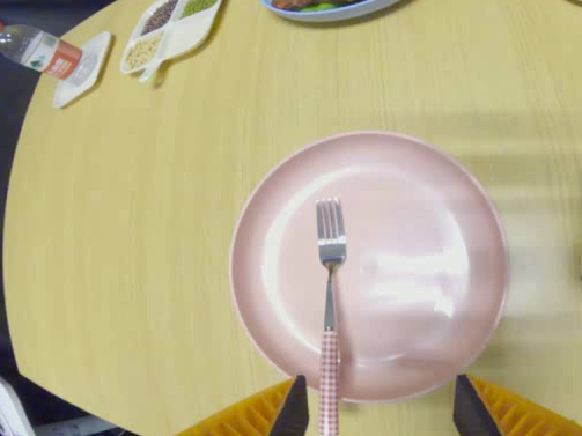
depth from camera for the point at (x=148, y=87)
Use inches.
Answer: Depth: 16.2 in.
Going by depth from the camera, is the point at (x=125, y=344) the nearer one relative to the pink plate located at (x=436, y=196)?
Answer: no
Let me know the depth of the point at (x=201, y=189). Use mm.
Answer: About 337 mm from the camera.
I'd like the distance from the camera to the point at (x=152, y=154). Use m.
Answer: It's roughly 0.378 m from the lens.
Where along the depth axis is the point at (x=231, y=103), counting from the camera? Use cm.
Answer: Somewhere near 34.7 cm.
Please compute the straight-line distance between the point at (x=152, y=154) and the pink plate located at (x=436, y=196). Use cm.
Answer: Best guess: 29.3 cm.
